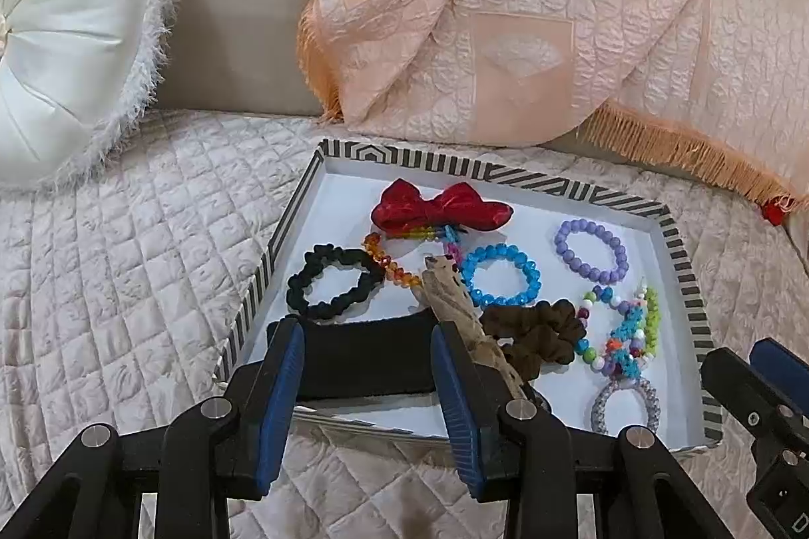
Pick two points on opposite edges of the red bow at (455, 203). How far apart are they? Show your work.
Actual span ≈ 9.8 cm
Edge pixels: (375, 207), (501, 202)
Apparent span = √((501 − 375)² + (207 − 202)²) = 126 px
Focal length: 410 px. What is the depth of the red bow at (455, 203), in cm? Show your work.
Distance from the camera = focal length × actual span / apparent span = 410 × 9.8 / 126 = 31.9 cm
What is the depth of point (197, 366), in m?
0.25
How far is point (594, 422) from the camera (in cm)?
21.7
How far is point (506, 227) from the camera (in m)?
0.33
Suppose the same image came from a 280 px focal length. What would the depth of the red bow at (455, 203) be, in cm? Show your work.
Distance from the camera = focal length × actual span / apparent span = 280 × 9.8 / 126 = 21.8 cm
